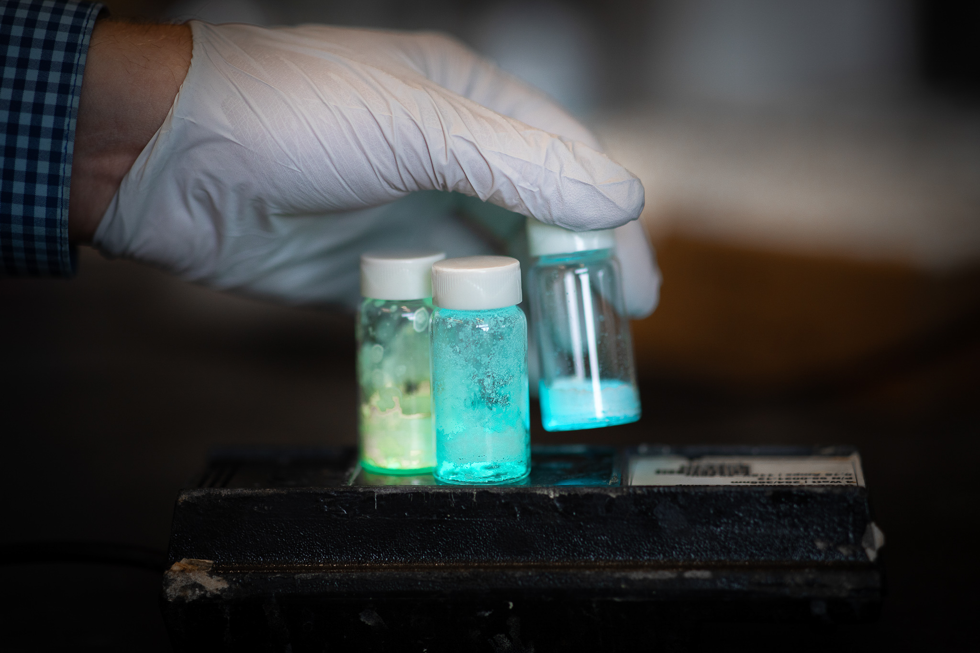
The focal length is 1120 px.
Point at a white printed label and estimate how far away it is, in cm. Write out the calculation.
Pixel: (745, 471)
Edge pixels: (629, 471), (861, 471)
Apparent size = 861 - 629 = 232 px
Real size ≈ 6.4 cm
Distance = focal length × real size / apparent size = 1120 × 6.4 / 232 = 30.9 cm
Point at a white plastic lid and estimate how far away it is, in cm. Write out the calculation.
Pixel: (565, 239)
Edge pixels: (527, 237), (615, 241)
Apparent size = √((615 - 527)² + (241 - 237)²) = 88 px
Real size ≈ 2.5 cm
Distance = focal length × real size / apparent size = 1120 × 2.5 / 88 = 31.8 cm
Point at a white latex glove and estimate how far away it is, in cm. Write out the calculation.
Pixel: (345, 159)
Edge pixels: (126, 178), (592, 139)
Apparent size = √((592 - 126)² + (178 - 139)²) = 468 px
Real size ≈ 13.8 cm
Distance = focal length × real size / apparent size = 1120 × 13.8 / 468 = 33.0 cm
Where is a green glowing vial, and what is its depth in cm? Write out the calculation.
Pixel: (396, 361)
Edge pixels: (396, 251), (396, 473)
Apparent size = 473 - 251 = 222 px
Real size ≈ 6.3 cm
Distance = focal length × real size / apparent size = 1120 × 6.3 / 222 = 31.8 cm
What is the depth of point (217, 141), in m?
0.324
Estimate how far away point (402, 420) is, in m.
0.313
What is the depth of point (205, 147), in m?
0.327
